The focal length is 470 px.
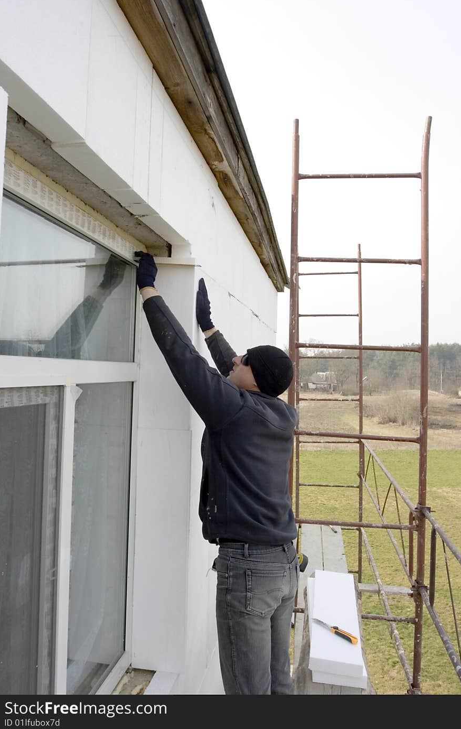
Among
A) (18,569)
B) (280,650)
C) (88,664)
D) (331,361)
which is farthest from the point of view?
(331,361)

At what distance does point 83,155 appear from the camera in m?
1.13

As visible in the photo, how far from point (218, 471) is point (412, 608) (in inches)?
255

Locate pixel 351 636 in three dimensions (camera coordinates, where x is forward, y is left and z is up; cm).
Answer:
(257, -67, -150)

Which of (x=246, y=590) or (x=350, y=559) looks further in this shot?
(x=350, y=559)

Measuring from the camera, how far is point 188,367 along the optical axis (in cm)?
166

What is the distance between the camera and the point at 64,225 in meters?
1.39

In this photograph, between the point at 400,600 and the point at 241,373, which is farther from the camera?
the point at 400,600

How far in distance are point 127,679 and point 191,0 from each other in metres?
2.42

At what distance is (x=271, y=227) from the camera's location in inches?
167

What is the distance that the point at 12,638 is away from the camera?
47.1 inches

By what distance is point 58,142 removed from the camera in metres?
1.07

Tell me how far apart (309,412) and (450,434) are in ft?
26.0

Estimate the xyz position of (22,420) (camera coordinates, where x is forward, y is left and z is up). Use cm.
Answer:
(121, 54, -15)

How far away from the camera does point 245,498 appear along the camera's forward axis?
5.89 ft

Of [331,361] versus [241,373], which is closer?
[241,373]

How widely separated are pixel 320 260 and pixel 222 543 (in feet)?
6.79

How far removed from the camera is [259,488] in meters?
1.85

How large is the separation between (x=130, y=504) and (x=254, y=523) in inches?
20.5

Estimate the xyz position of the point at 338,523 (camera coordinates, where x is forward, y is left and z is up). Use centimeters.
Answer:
(297, -69, -101)

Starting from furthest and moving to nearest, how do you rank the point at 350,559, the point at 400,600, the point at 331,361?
the point at 331,361
the point at 350,559
the point at 400,600

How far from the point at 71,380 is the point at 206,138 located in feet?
4.07
